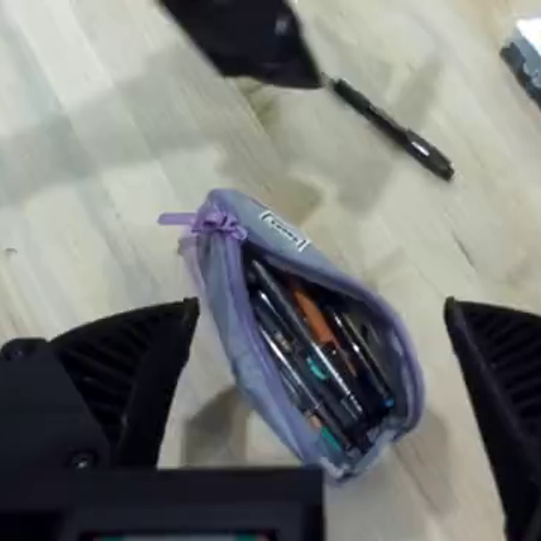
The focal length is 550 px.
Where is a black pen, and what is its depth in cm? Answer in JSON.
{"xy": [408, 140], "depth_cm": 46.8}
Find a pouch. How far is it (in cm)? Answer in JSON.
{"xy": [238, 232], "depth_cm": 35.0}
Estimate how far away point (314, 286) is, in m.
0.390
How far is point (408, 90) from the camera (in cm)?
48.9
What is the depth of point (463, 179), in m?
0.471
